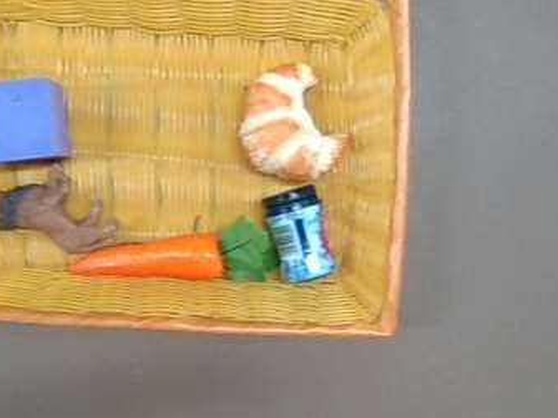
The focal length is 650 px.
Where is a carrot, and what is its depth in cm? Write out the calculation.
Position in the image: (188, 257)
Opposite edges: (82, 256), (221, 256)
Size in pixels = 221 - 82 = 139 px
Physical size ≈ 12.6 cm
Depth = focal length · physical size / size in pixels = 650 · 12.6 / 139 = 58.9 cm
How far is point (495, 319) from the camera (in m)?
0.601
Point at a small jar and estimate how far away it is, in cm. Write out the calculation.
Position in the image: (294, 213)
Opposite edges: (287, 191), (313, 280)
Size in pixels = √((313 - 287)² + (280 - 191)²) = 93 px
Physical size ≈ 7.9 cm
Depth = focal length · physical size / size in pixels = 650 · 7.9 / 93 = 55.2 cm
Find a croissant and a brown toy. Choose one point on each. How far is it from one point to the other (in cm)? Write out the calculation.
Croissant: at (284, 143), depth ≈ 52.9 cm
Brown toy: at (34, 208), depth ≈ 55.4 cm
Offset across the image ≈ 22.1 cm
Depth offset = 55.4 - 52.9 = 2.5 cm
Distance = √(offset across the image² + depth offset²) = √(22.1² + 2.5²) = 22.2 cm
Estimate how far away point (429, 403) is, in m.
0.614
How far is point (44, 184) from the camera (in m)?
0.562
